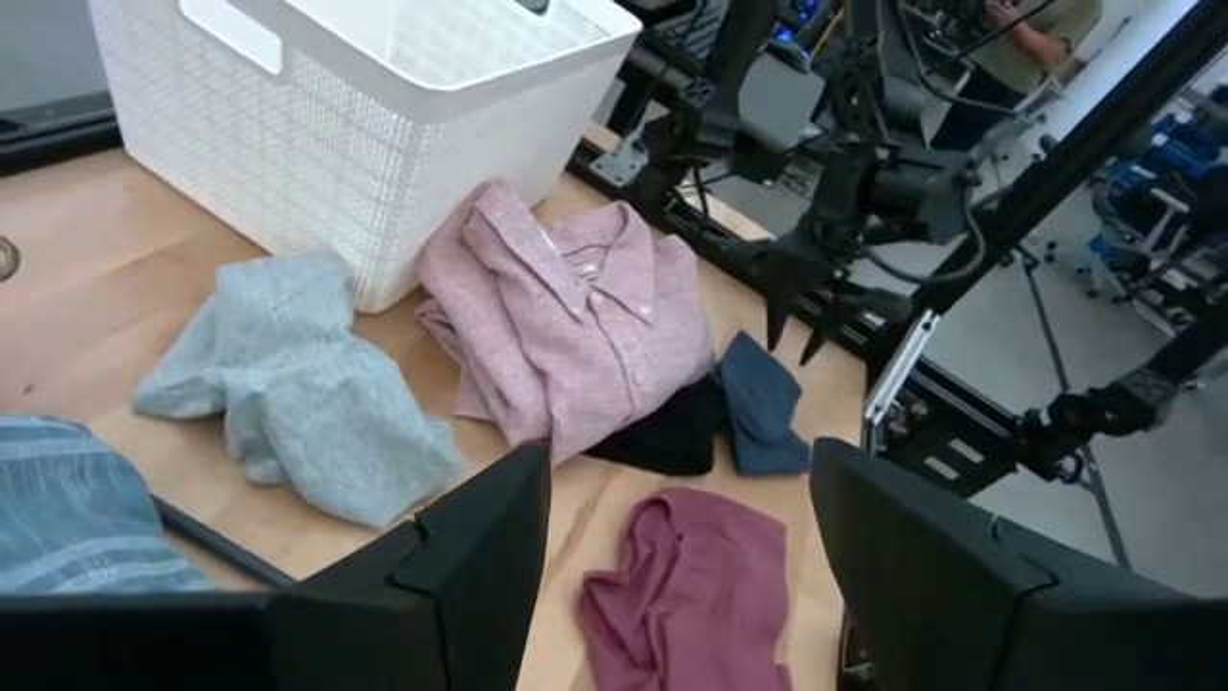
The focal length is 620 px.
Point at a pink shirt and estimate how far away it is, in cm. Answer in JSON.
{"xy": [565, 317], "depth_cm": 48.6}
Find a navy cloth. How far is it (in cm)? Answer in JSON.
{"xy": [760, 384], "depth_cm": 59.7}
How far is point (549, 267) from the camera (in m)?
0.502
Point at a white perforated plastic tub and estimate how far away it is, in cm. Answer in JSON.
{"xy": [327, 114], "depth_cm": 39.1}
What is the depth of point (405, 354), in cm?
50.0
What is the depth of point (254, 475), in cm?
37.7
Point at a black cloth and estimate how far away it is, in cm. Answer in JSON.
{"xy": [666, 442], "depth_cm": 53.4}
